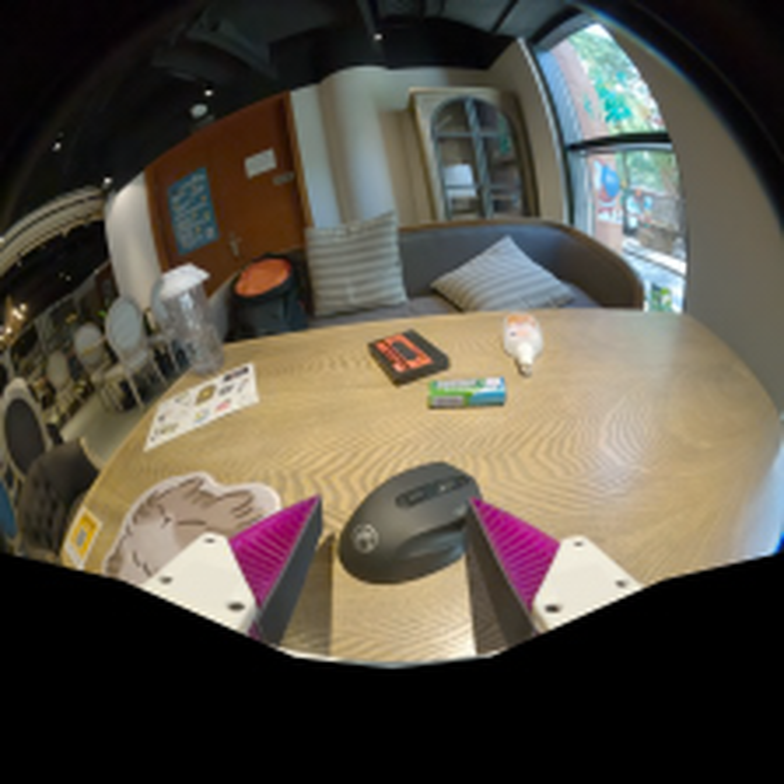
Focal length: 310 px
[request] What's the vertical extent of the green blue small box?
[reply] It's 0.8 inches tall.
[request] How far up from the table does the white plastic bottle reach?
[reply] I'd say 0.9 inches.
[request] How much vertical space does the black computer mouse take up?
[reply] It stands 1.5 inches high.
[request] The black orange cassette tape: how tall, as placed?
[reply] It stands 0.7 inches high.
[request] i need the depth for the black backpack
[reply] Roughly 47.0 inches.
